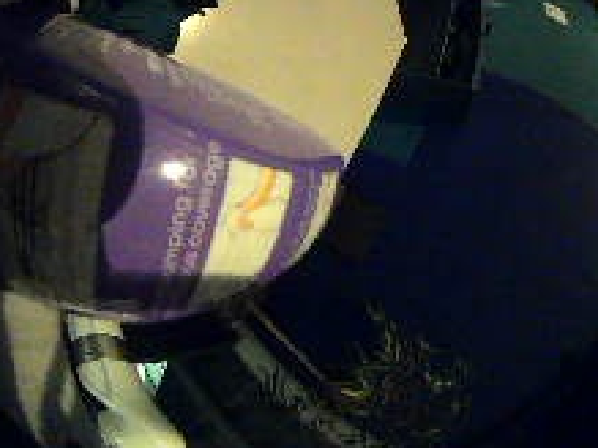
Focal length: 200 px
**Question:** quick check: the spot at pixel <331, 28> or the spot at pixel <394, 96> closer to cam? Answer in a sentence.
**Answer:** Depth-wise, of the spot at pixel <331, 28> and the spot at pixel <394, 96>, the nearer is the spot at pixel <331, 28>.

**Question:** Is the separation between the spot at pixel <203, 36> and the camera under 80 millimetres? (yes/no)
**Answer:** no

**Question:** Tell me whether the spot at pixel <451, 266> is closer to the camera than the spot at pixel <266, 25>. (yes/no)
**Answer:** no

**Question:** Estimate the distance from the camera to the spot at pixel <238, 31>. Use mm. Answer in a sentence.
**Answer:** The spot at pixel <238, 31> is at a depth of 190 millimetres.

